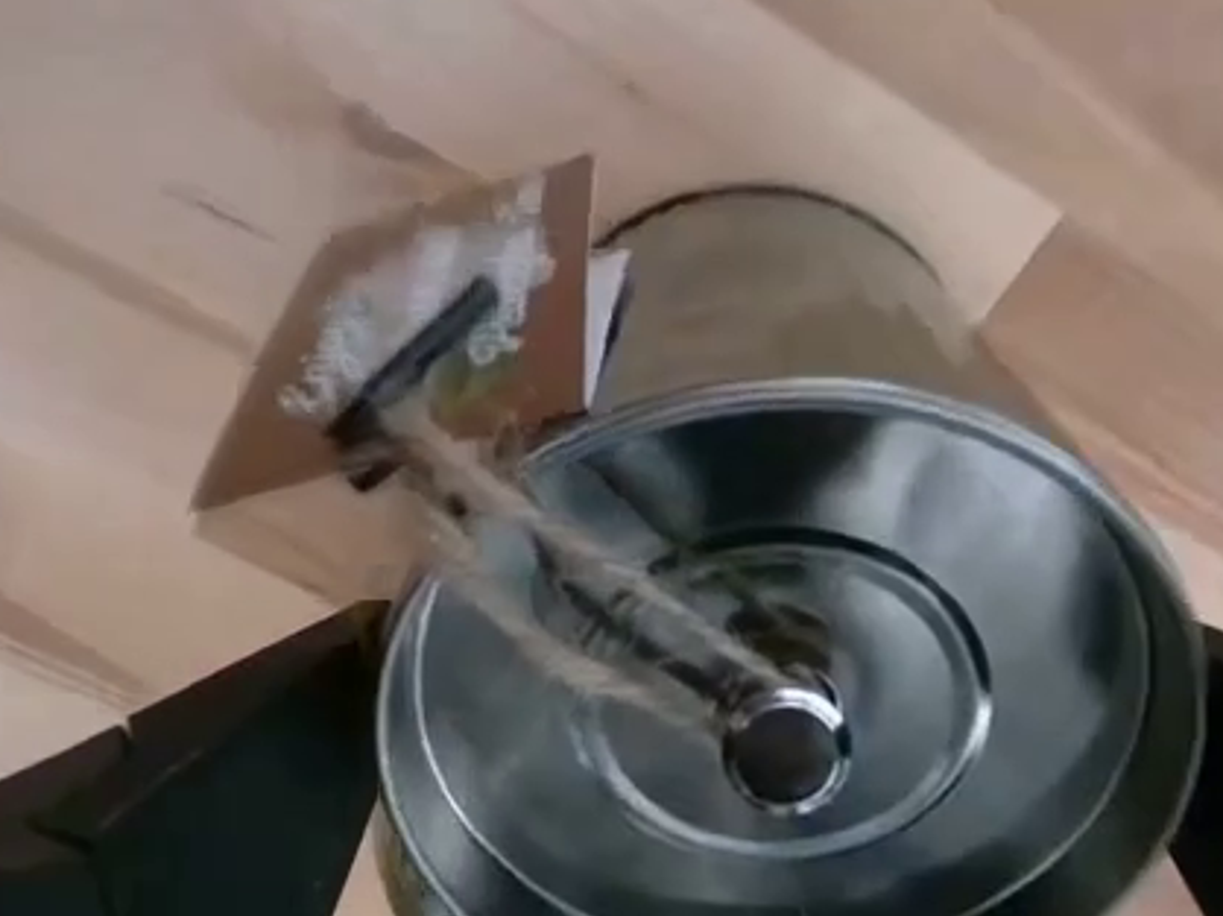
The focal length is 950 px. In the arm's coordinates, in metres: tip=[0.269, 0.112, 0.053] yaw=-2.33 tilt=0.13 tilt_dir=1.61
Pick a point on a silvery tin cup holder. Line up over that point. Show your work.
Silvery tin cup holder: pixel (791, 662)
Spot straight below the gripper: (764, 638)
Offset right in the picture ≈ 0.002 m
Offset up in the picture ≈ 0.014 m, ignoring height (the point only appears below the landing spot because of the viewpoint)
Picture right, in the arm's axes = (cos(yaw), sin(yaw)) = (cos(-2.33), sin(-2.33)) = (-0.688, -0.725)
Picture up, in the arm's axes = (-sin(yaw), cos(yaw)) = (0.725, -0.688)
Move = offset right × picture right + offset up × picture up = 0.002 × (-0.688, -0.725) + 0.014 × (0.725, -0.688) = (0.009, -0.011) m
New position = tip + move = (0.269, 0.112) + (0.009, -0.011) = (0.278, 0.101) m
Distance to move = √(0.009² + (-0.011)²) = 0.014 m
Lined up before moving (within 0.02 m)? 0.014 < 0.02, so yes
